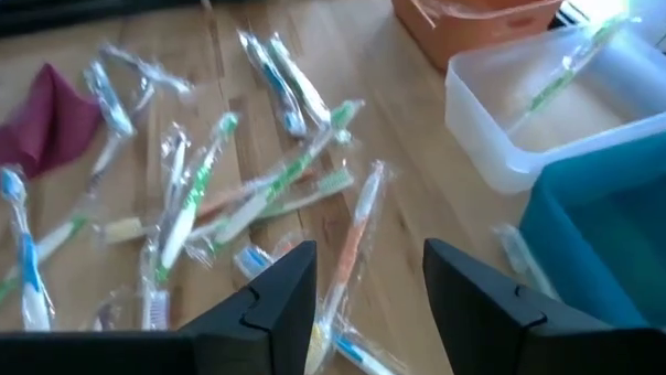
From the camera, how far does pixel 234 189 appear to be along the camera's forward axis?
1.067ft

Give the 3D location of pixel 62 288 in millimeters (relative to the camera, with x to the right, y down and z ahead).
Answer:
(-211, 79, 282)

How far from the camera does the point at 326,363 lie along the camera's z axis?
0.782 ft

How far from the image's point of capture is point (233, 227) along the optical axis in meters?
0.290

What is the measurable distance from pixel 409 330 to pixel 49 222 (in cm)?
31.7

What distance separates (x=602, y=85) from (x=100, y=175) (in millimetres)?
508

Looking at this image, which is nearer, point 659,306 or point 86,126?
point 659,306

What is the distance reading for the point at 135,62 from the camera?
0.413 meters

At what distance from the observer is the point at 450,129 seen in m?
0.352

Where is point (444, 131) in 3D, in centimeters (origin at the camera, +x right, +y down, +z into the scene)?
(11.1, -5.5, 35.4)

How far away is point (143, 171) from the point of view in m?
0.343

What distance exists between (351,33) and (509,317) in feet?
1.482

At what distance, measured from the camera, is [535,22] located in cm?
35.6

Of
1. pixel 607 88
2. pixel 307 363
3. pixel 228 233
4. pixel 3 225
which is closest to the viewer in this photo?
pixel 307 363

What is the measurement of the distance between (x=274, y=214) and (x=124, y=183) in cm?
14.9

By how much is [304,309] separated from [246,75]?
38.3 cm

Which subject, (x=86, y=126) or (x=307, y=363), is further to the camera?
(x=86, y=126)

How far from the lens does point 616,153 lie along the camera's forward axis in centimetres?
26.0

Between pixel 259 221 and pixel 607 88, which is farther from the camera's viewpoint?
pixel 607 88

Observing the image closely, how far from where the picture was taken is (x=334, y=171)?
13.04 inches

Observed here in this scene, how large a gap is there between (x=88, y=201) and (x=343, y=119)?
0.242m

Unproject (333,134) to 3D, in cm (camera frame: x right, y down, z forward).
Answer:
(0.1, -5.1, 34.3)

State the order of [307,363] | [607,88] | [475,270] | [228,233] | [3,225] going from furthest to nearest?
[607,88] > [3,225] > [228,233] > [307,363] > [475,270]
